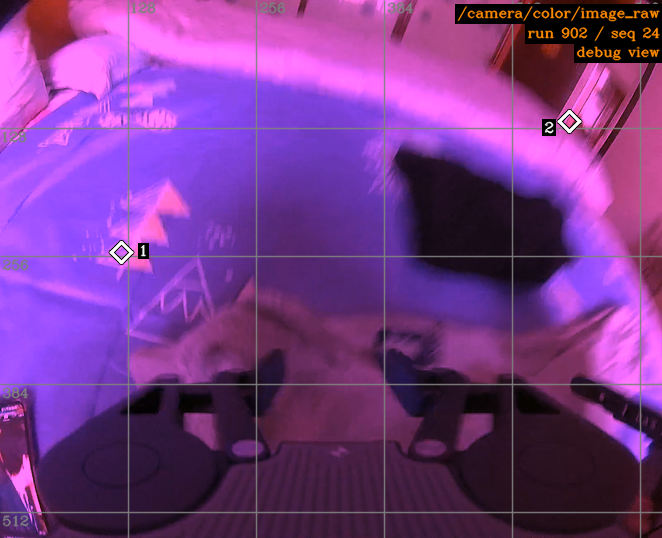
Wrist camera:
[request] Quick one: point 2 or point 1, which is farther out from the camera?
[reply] Point 2
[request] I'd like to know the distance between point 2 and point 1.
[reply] About 322.1cm
